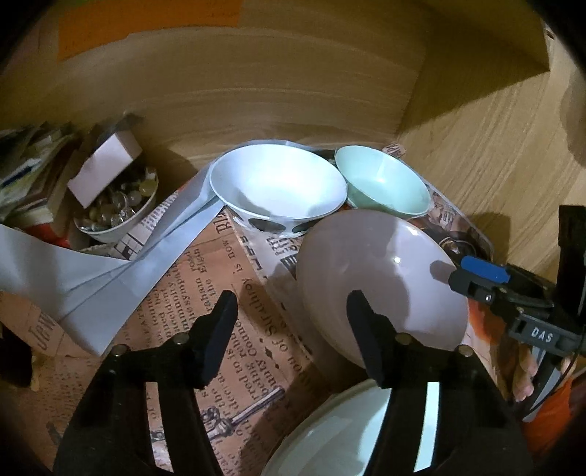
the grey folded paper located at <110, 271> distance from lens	15.4 cm
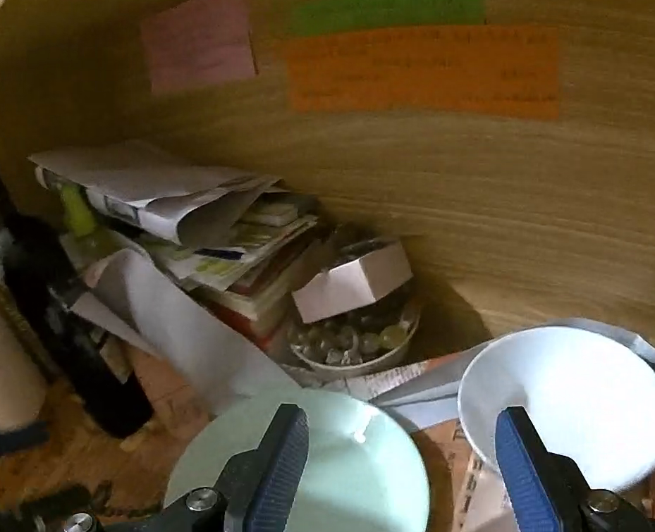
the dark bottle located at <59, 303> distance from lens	29.7 cm
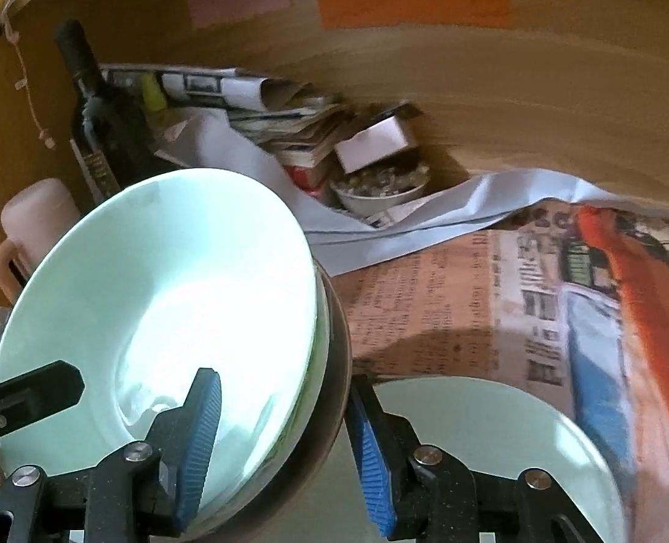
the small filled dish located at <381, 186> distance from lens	37.3 cm
